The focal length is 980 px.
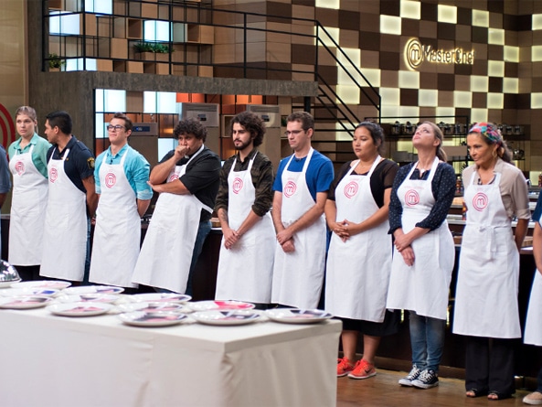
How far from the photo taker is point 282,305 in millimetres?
5319

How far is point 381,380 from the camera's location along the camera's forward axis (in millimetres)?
5030

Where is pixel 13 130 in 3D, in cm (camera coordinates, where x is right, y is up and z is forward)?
(-249, 71, 944)

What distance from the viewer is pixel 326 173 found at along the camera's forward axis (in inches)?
203

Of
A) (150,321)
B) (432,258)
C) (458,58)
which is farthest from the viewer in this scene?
(458,58)

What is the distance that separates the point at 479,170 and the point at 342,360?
1248 millimetres

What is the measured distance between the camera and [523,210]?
4588 millimetres

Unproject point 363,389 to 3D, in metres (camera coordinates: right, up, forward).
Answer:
(0.45, -0.91, 4.83)

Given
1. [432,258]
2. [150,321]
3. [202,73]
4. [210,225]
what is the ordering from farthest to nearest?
[202,73] > [210,225] > [432,258] > [150,321]

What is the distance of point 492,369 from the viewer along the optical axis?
468cm

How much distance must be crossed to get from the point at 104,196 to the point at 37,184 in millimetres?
657

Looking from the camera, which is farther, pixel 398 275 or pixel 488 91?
pixel 488 91

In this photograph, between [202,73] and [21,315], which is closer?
[21,315]

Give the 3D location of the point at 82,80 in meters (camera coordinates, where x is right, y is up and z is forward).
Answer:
(-1.80, 1.17, 9.35)

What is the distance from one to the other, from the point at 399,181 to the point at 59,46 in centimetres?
845

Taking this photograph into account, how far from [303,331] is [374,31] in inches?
493

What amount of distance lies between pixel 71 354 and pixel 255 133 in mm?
2377

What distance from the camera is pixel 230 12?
12.5 metres

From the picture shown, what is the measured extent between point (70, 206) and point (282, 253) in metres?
1.51

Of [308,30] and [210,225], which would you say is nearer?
[210,225]

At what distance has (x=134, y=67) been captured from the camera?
12.9 metres

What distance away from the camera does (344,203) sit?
505 cm

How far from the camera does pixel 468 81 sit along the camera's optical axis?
1680 cm
